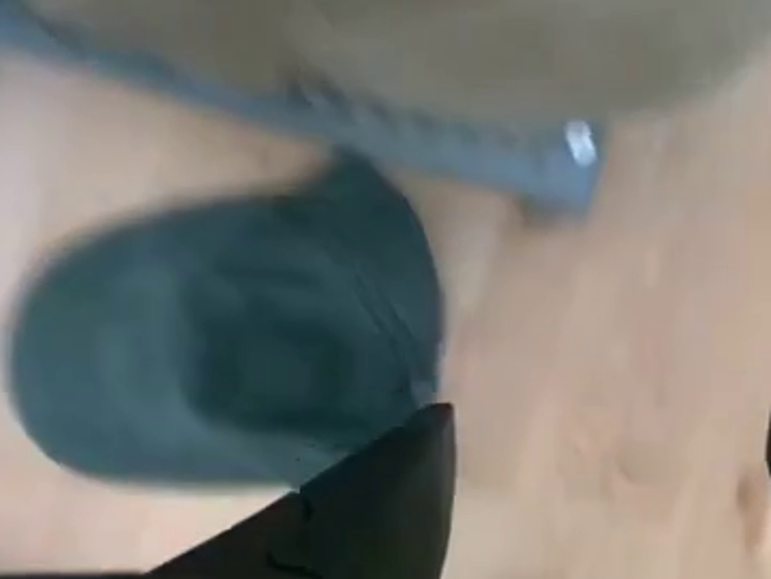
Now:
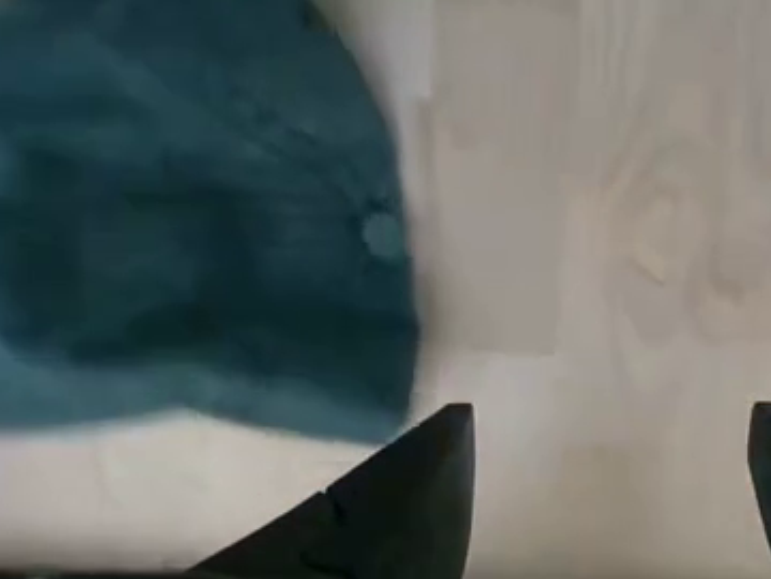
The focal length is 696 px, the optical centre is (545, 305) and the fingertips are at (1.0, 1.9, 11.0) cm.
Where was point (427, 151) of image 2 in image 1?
[462, 346]
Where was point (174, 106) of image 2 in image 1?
[332, 287]
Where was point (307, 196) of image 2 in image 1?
[383, 358]
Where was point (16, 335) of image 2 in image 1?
[200, 403]
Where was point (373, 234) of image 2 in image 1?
[416, 389]
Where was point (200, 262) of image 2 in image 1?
[311, 385]
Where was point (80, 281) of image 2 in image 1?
[241, 379]
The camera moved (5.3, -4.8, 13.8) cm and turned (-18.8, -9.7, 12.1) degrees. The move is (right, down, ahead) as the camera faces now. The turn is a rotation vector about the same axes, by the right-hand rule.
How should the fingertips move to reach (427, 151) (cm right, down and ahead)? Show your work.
Match in image 1: (462, 346)
Lens distortion: small
With the camera's turn undone = (462, 346) rotated by (18.8, 9.7, -12.1) degrees = (566, 119)
Shift in x = 566 - 427 = 139 px
Pixels from centre = 566 - 545 = 21 px
Depth = (focal length * move right - pixels from centre * move ahead) / shift = (696 * 5.3 - 21 * 13.8) / 139 = (3688.8 - 289.8) / 139 = 3399 / 139 = 24.5 cm
Right of the camera = (x - centre x) * depth / focal length = (427 - 545) * 24.5 / 696 = -4.2 cm
Down from the camera = (y - centre y) * depth / focal length = (151 - 305) * 24.5 / 696 = -5.4 cm
Offset = (right, down, depth) - fingertips = (-4.2, -5.4, 24.5) - (1.0, 1.9, 11.0) = (-5.2, -7.3, 13.5) cm
Would the fingertips close on that exact spot? no
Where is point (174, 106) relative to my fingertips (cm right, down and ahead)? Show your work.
Match in image 1: (332, 287)
Lens distortion: small
With the camera's turn undone = (332, 287) rotated by (18.8, 9.7, -12.1) degrees = (424, 89)
Shift in x = 424 - 174 = 250 px
Pixels from centre = 424 - 545 = -121 px
Depth = (focal length * move right - pixels from centre * move ahead) / shift = (696 * 5.3 - (-121) * 13.8) / 250 = (3688.8 - (-1669.8)) / 250 = 5358.6 / 250 = 21.4 cm
Right of the camera = (x - centre x) * depth / focal length = (174 - 545) * 21.4 / 696 = -11.4 cm
Down from the camera = (y - centre y) * depth / focal length = (106 - 305) * 21.4 / 696 = -6.1 cm
Offset = (right, down, depth) - fingertips = (-11.4, -6.1, 21.4) - (1.0, 1.9, 11.0) = (-12.4, -8.0, 10.4) cm
Would the fingertips close on that exact spot? no
